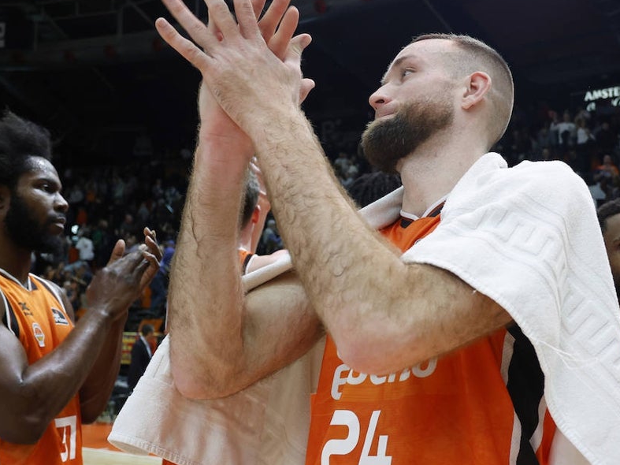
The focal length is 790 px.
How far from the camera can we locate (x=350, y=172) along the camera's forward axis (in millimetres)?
15765

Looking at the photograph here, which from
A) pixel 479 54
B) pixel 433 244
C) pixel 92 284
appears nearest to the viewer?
pixel 433 244

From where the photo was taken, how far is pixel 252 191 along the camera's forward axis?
132 inches

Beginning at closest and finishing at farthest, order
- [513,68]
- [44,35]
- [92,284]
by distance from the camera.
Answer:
[92,284] → [513,68] → [44,35]

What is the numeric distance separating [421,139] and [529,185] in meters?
0.43

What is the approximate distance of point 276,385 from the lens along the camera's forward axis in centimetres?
177

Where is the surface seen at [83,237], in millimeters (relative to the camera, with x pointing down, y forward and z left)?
(126, 17992, 5013)

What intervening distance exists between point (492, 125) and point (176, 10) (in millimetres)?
758

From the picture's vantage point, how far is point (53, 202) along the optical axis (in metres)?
2.81

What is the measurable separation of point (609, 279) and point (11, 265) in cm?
202

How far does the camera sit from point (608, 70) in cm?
1615

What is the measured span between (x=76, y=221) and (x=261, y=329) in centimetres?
1917

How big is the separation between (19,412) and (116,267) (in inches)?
21.7

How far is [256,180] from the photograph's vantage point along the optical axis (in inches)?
140

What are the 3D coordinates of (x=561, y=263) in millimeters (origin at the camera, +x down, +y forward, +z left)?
(52, 1299, -421)

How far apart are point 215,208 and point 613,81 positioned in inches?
629

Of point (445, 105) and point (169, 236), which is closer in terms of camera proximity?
point (445, 105)

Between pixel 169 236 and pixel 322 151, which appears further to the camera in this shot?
pixel 169 236

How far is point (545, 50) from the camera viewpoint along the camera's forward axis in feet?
53.3

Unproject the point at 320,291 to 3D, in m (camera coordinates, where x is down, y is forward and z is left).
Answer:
(0.09, 1.26, -0.02)

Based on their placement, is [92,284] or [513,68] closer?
[92,284]

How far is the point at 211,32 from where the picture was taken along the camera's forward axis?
1.50 meters

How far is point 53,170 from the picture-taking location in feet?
9.38
